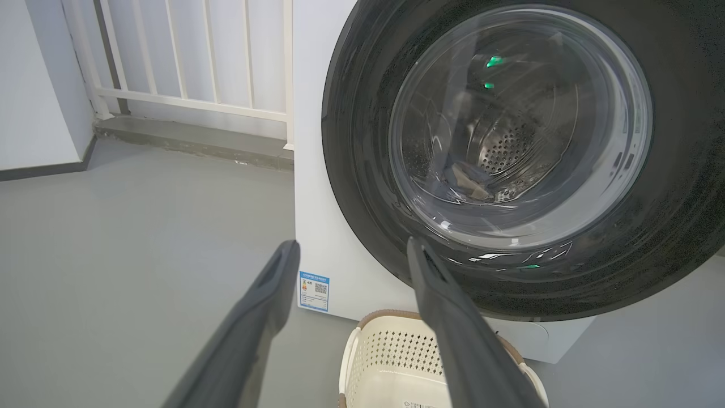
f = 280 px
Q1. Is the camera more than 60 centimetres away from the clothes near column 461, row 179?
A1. No.

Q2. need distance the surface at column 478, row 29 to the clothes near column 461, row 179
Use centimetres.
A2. 20.7 centimetres.

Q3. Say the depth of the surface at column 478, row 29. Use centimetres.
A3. 31.9 centimetres.

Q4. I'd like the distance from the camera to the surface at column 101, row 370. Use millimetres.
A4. 456 millimetres.

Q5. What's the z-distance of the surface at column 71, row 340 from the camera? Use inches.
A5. 19.3 inches.

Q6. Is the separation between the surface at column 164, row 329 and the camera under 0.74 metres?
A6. Yes.

